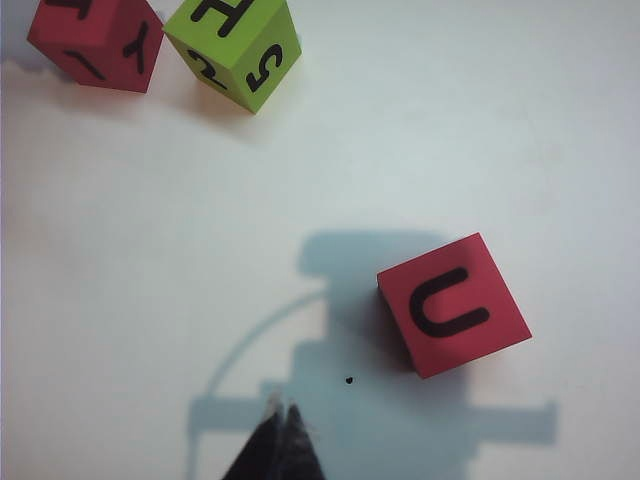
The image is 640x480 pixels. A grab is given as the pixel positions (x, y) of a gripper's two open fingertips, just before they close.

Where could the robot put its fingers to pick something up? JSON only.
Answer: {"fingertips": [[375, 337], [511, 281]]}

